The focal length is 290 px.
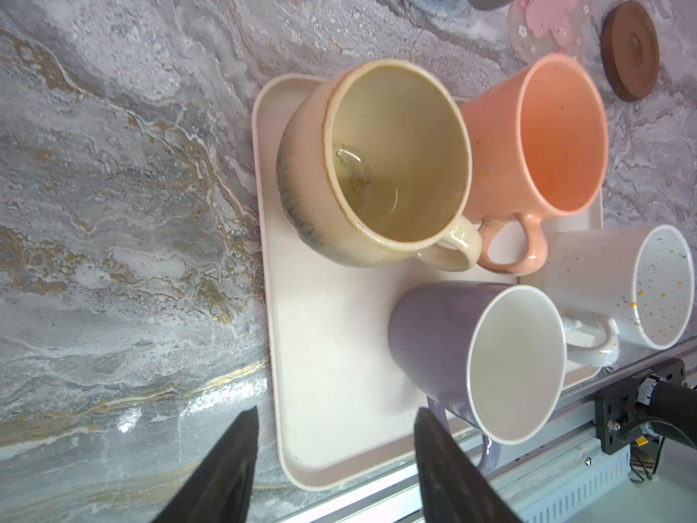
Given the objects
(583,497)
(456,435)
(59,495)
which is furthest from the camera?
(583,497)

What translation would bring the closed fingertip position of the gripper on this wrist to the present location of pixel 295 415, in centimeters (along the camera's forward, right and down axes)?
(11.5, -3.4, 5.3)

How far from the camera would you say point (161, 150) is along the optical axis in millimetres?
175

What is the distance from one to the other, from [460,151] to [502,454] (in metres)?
0.30

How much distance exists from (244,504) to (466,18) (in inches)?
14.40

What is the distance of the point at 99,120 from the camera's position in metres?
0.16

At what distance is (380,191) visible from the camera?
0.677 feet

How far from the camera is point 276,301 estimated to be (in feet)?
0.67

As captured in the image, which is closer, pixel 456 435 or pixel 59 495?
pixel 59 495

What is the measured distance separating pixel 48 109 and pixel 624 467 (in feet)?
2.17

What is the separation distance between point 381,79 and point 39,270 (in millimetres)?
204

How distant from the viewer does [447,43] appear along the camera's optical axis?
26.8 cm

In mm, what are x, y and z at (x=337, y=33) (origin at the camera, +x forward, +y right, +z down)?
(223, -9, -164)

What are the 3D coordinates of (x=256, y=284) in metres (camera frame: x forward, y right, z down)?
(0.200, -0.064, 0.015)

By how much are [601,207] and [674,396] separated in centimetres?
23.2

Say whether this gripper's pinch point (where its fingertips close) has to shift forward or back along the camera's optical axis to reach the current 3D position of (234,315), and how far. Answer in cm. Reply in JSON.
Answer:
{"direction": "forward", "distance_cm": 10.0}

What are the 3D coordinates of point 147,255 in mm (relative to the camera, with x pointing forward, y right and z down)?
(173, -122, -3)

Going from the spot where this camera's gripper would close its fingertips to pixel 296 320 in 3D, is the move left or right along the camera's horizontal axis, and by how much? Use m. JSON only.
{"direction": "left", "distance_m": 0.033}

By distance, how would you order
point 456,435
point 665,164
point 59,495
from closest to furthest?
point 59,495 → point 456,435 → point 665,164

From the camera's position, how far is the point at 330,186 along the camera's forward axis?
0.12 m

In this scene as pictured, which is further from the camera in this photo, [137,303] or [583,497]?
[583,497]

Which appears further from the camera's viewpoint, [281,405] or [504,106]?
[281,405]

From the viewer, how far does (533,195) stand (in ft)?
0.56

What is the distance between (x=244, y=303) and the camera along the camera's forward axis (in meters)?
0.20

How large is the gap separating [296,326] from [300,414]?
6.0 cm

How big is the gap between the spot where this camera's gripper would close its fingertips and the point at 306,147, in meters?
0.10

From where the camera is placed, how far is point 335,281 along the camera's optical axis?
0.22 meters
